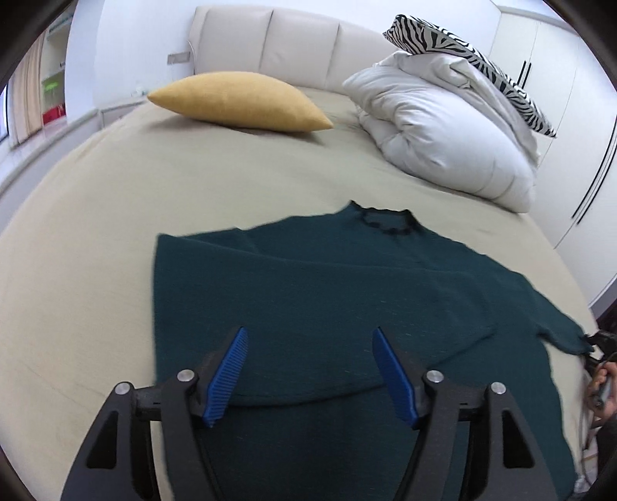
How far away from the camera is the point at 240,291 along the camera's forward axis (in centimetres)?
18.8

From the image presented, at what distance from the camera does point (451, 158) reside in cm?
40.3

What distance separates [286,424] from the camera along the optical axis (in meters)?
0.129

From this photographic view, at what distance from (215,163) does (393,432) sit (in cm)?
40.5

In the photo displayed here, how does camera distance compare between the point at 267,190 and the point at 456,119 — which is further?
the point at 456,119

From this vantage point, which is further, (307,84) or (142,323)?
(307,84)

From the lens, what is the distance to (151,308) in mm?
160

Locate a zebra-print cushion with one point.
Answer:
(471, 58)

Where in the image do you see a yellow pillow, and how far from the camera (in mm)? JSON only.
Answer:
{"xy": [239, 102], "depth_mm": 401}

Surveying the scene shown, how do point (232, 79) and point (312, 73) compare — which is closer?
point (232, 79)

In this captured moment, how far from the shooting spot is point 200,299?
173 millimetres

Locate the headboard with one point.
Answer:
(269, 42)

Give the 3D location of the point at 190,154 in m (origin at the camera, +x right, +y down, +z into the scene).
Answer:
(-0.203, -0.192, 0.339)

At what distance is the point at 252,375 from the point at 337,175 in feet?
1.122

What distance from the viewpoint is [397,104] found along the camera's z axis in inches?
17.20

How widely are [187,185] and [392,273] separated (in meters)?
0.280

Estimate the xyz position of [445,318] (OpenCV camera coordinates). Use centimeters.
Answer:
(14.7, 5.7, 21.8)

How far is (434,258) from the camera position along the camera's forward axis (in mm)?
286

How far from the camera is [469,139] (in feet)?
1.238

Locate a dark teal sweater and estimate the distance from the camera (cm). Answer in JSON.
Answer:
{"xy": [308, 292], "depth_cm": 20.5}

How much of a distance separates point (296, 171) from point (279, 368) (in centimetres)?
30.4

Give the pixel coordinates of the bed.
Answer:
[76, 239]

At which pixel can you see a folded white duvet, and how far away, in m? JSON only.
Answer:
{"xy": [443, 131], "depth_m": 0.378}
